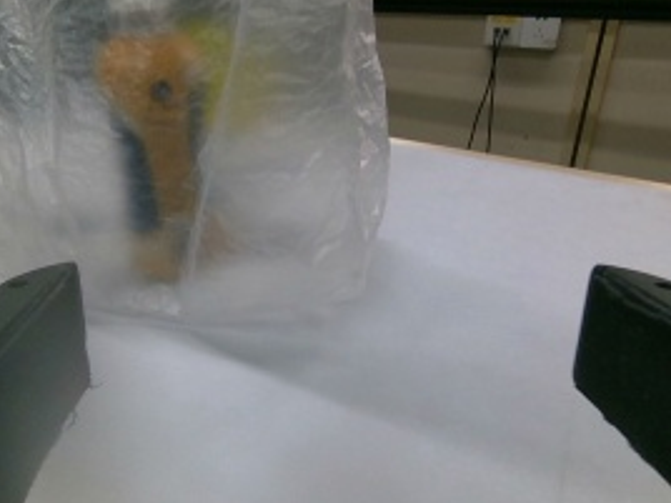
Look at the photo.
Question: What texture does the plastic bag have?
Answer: wrinkled and shiny

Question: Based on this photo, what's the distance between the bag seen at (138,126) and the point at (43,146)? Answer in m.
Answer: About 0.056 m apart.

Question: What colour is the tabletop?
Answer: The tabletop is white.

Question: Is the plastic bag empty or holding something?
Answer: holding something

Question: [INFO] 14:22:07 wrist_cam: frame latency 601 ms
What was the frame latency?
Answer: 601 ms

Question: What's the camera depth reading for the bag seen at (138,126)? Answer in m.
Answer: Somewhere near 0.266 m.

